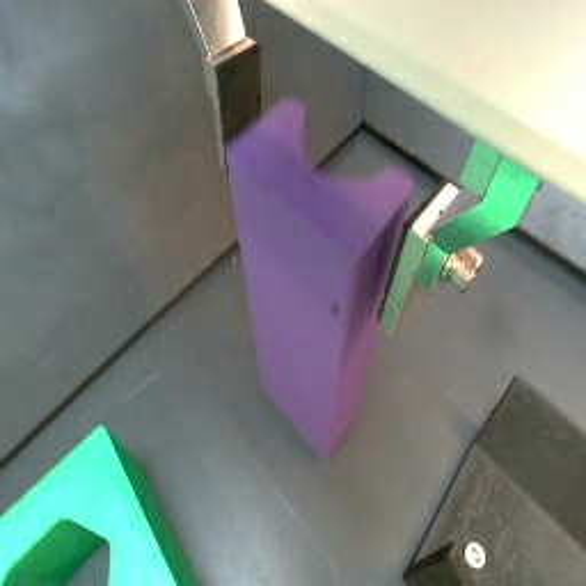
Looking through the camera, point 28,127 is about 22.6 cm away.
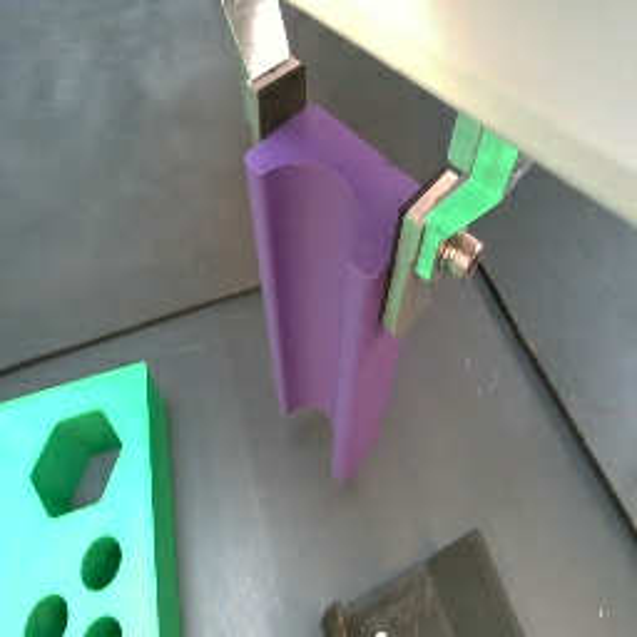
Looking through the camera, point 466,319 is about 35.6 cm away.
